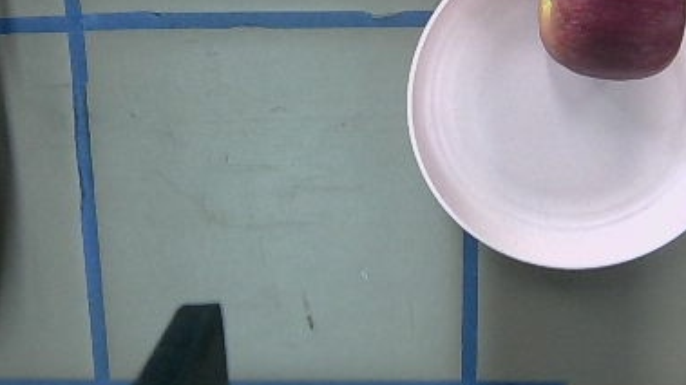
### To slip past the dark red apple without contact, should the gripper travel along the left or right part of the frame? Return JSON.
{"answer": "left"}

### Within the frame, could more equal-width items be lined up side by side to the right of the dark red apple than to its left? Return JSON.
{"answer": "no"}

